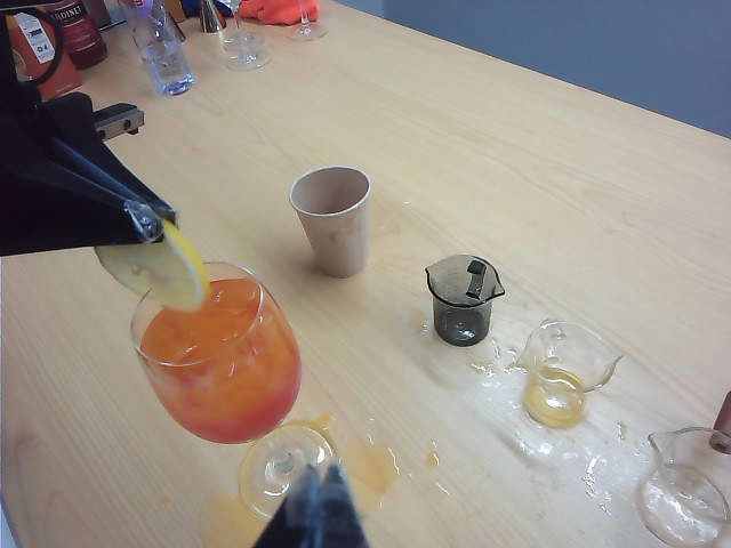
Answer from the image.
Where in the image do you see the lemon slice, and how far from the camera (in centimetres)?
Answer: (155, 267), 24.4 cm
